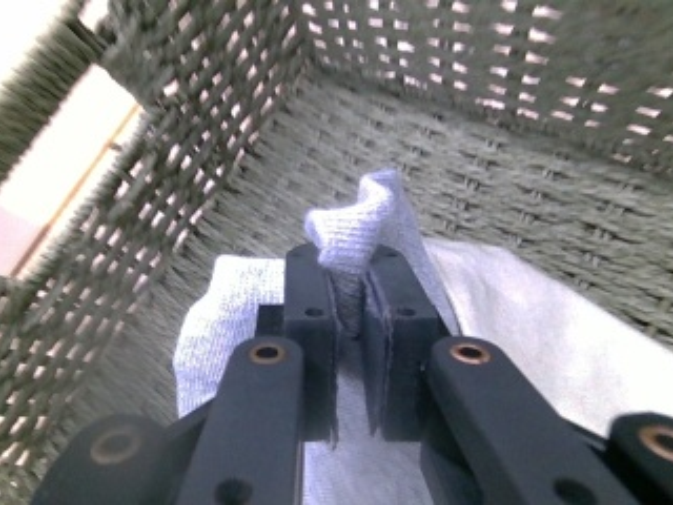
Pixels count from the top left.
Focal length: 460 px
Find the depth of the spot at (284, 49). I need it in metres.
Roughly 0.222 m.

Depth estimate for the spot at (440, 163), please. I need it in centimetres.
Roughly 20.4 cm from the viewpoint.

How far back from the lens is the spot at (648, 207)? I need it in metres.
About 0.176 m.

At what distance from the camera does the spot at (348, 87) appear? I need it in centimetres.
Roughly 23.2 cm.

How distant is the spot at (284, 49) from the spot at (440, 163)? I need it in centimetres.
Around 9.5 cm, point to point.

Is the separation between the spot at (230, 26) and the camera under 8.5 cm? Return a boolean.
false

